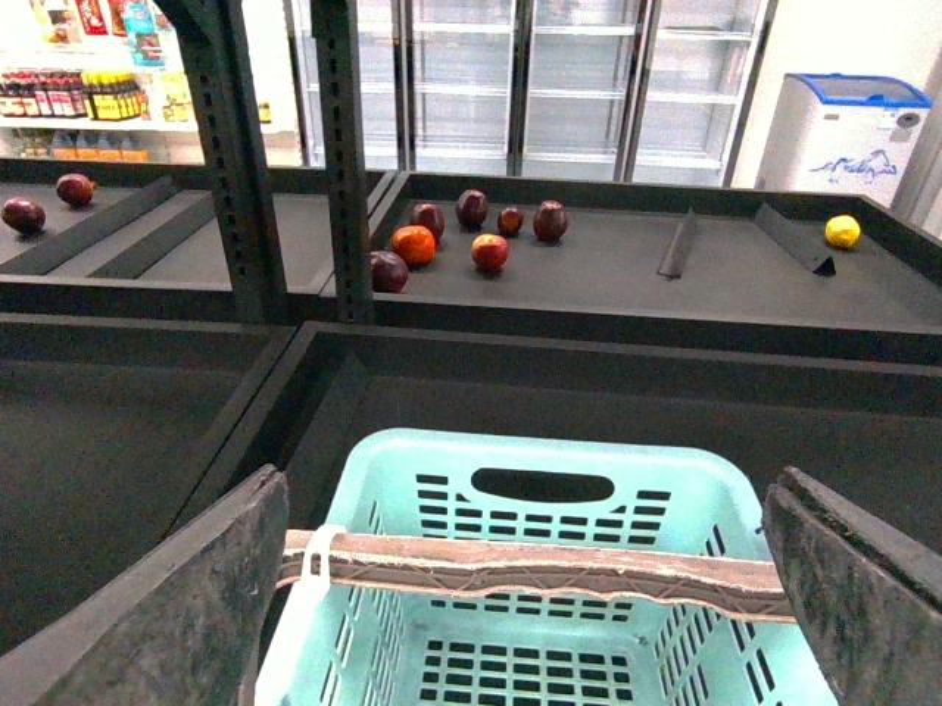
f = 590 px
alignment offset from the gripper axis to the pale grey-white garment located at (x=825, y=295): not found
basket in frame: yes
